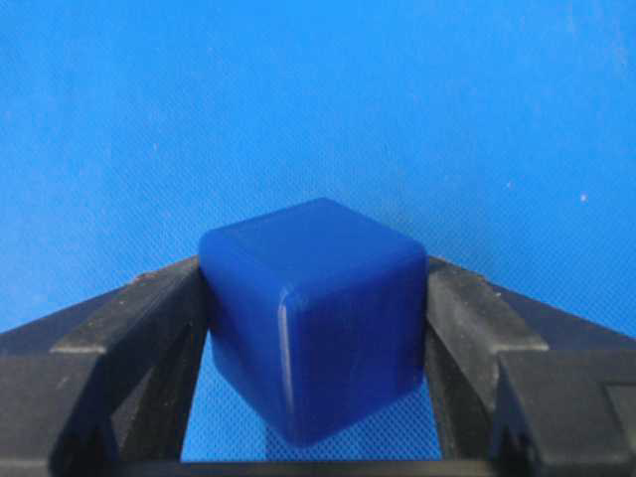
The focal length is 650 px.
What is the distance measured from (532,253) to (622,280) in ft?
0.08

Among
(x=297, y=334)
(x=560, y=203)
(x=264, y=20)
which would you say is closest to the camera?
(x=297, y=334)

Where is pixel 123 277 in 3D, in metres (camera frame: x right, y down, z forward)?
(-0.053, 0.009, 0.182)

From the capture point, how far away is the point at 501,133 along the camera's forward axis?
0.19m

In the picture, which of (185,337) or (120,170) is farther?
(120,170)

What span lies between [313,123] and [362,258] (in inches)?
3.12

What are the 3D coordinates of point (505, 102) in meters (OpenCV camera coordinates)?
(0.058, -0.043, 0.194)

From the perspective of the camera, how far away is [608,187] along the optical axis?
0.18 m

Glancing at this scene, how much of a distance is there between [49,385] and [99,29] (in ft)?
0.51

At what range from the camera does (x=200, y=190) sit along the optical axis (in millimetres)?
189

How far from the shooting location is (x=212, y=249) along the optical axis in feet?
0.45

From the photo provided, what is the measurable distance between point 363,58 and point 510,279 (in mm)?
81

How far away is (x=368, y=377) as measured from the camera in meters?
0.13

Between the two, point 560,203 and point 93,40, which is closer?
point 560,203

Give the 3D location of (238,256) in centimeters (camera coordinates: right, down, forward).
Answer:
(-1.5, 0.2, 12.8)

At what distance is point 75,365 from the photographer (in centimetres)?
8.7

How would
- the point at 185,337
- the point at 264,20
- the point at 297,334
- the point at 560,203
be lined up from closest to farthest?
the point at 297,334, the point at 185,337, the point at 560,203, the point at 264,20

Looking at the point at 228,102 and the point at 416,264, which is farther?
the point at 228,102

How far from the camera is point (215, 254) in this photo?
0.441 feet

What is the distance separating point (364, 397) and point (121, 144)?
11.1 cm

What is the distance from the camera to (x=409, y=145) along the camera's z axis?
0.19m

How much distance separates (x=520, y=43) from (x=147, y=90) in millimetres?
116

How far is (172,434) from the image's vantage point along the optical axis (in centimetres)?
12.9
